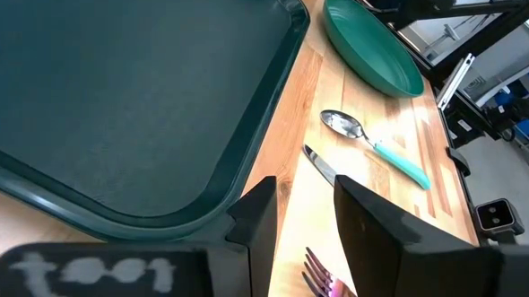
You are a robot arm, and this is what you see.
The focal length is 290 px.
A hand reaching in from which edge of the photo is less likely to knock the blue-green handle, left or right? left
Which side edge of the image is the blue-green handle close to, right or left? right
